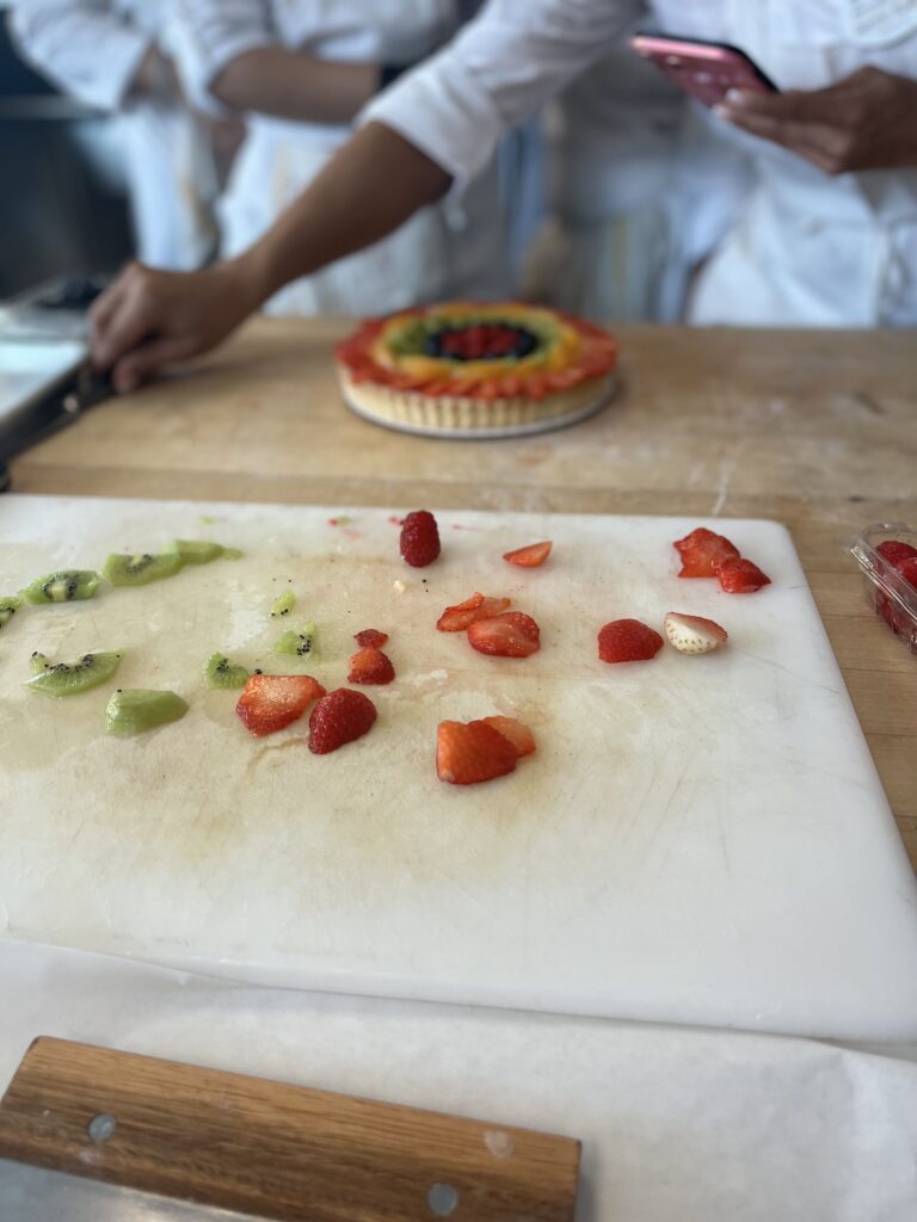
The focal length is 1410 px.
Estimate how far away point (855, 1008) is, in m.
0.767
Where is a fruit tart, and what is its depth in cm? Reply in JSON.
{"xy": [475, 368], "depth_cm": 123.9}
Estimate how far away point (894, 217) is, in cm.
137.7
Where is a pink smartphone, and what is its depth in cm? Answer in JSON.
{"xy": [702, 66], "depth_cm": 116.0}
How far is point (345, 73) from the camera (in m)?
1.591
